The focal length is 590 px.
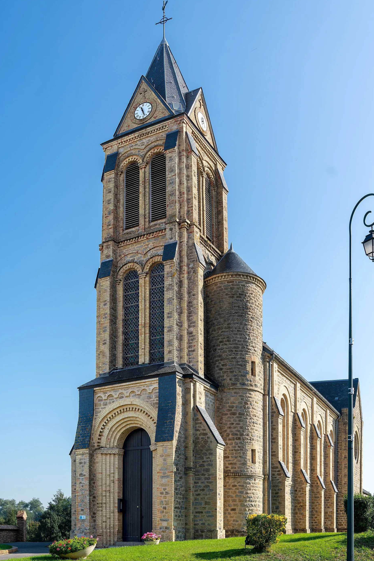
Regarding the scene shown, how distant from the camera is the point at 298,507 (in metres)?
34.0

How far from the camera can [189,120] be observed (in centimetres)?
3276

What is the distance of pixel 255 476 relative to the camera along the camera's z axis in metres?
27.7

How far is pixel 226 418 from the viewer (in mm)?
28270

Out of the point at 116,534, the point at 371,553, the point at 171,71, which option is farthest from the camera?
the point at 171,71

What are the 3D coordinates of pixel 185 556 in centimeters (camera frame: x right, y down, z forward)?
(-3, 831, 1751)

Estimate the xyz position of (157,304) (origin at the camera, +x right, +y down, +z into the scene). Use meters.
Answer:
(-1.54, 1.25, 30.13)

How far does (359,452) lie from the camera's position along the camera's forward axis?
186 ft

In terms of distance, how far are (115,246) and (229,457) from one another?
12.8 metres

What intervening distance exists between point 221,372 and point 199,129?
47.4 ft

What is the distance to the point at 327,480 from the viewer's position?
146 feet

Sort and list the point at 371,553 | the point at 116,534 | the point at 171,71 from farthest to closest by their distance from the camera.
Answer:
the point at 171,71 > the point at 116,534 > the point at 371,553

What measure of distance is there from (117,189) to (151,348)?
31.5 ft

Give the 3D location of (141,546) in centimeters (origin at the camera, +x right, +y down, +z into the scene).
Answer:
(-159, 932, 2040)

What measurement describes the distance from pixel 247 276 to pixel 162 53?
658 inches

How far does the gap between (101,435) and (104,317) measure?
6.14m

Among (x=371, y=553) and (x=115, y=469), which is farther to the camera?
(x=115, y=469)

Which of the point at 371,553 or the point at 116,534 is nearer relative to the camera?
the point at 371,553

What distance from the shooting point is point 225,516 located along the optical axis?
26.6 m

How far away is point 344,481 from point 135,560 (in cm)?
3507

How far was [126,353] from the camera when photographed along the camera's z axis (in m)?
30.5

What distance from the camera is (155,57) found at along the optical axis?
38.1 m

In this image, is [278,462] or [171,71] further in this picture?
[171,71]
